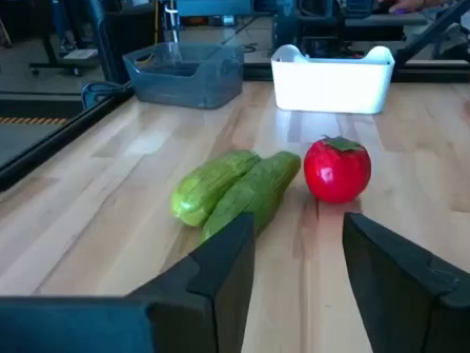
### To swap the red tomato at (x=336, y=162) and the green cucumber at (x=201, y=189), which way should someone at the camera slide the red tomato at (x=336, y=162), right or left?
left

### Once the photo is flipped left to right, which side of the frame holds the red tomato at (x=336, y=162), left or right?
left

